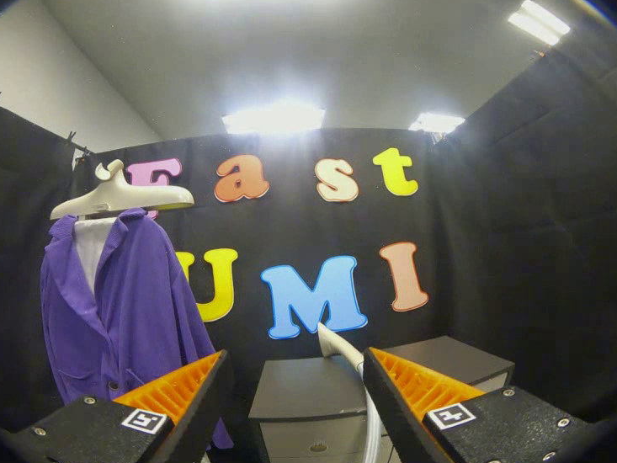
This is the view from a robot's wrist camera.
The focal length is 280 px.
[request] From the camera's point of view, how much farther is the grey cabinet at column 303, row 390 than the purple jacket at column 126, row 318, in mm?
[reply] around 73 mm
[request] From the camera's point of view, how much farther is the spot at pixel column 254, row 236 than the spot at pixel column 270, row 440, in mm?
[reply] around 675 mm
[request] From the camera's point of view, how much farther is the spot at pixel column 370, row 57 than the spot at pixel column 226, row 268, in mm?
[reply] around 1131 mm
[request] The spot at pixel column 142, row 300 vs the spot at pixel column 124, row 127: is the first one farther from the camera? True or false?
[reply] false
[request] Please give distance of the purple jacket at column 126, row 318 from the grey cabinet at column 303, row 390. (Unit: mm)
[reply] around 370 mm
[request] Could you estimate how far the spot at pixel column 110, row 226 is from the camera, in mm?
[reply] around 447 mm
